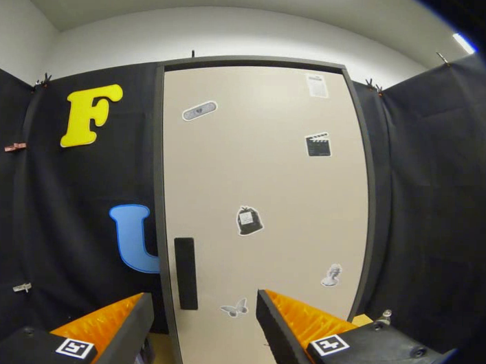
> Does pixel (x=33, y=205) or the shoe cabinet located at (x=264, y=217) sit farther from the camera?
pixel (x=33, y=205)
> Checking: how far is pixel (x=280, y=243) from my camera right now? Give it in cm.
37.7
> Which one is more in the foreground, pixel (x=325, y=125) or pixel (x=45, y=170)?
pixel (x=325, y=125)
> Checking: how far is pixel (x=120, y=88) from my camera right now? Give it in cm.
76.0
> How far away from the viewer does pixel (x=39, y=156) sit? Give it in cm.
64.2
